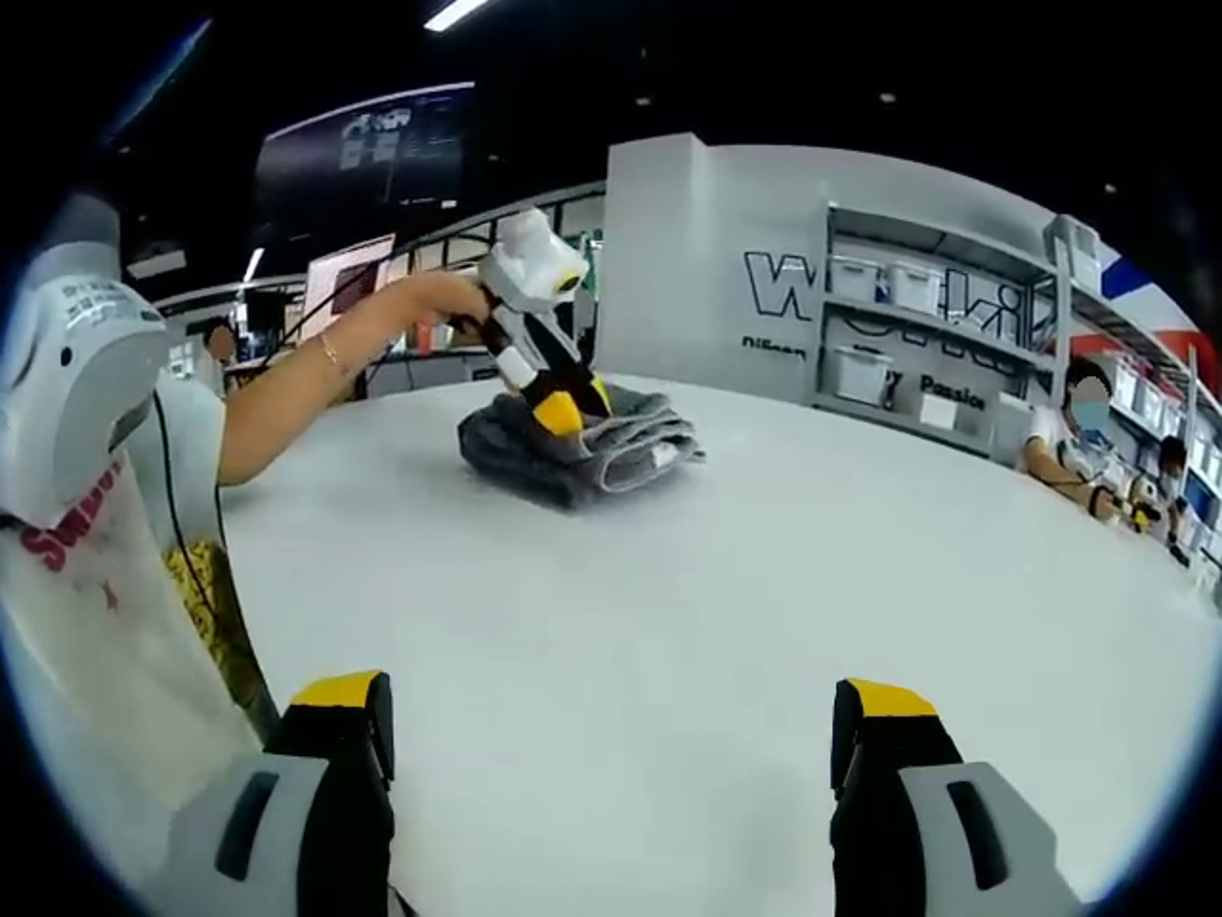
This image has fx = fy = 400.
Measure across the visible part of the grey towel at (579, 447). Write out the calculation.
Actual size ≈ 22.7 cm
Edges: (464, 456), (694, 439)
Size in pixels = sqrt((694 - 464)^2 + (456 - 439)^2) = 231 px
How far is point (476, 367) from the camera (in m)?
2.295
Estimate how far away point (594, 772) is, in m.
0.114
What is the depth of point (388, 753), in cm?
7.4
